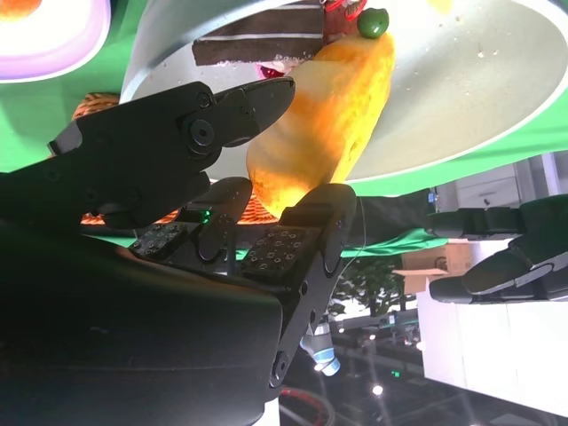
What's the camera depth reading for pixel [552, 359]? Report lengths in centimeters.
~194 centimeters.
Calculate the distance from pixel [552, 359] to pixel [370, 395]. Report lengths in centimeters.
~347 centimeters.
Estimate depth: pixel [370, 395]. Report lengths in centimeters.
~490 centimeters.
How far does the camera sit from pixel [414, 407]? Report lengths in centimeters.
~446 centimeters.
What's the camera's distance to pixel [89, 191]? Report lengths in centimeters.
~7 centimeters.
